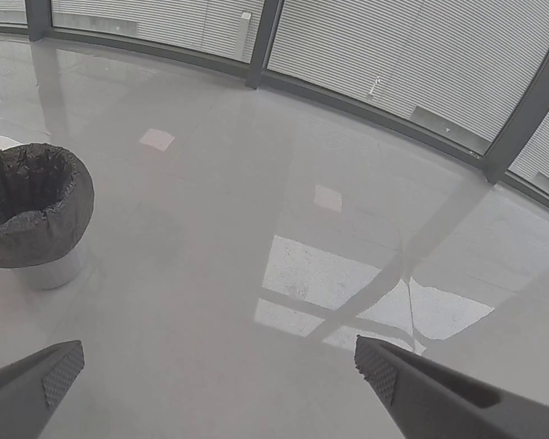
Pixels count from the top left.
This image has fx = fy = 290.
1. The surface at 23,289 from the surface at 58,97, distance? [cm]
85.9 cm
2. The surface at 434,15 vs the surface at 31,102: is the first one nearer the camera? Yes or no?
no
3. Looking at this photo, what's the depth of the surface at 23,289? [cm]
46.3 cm
4. in the picture how much farther away the surface at 58,97 is than the surface at 249,388
[cm]
38.4 cm
5. In this picture, how far from the camera is the surface at 435,48? [cm]
119.9 cm
6. What distance is the surface at 375,177 from the camera at? [cm]
113.8 cm
7. Length of the straight line joining the surface at 249,388 and the surface at 434,15? [cm]
157.8 cm
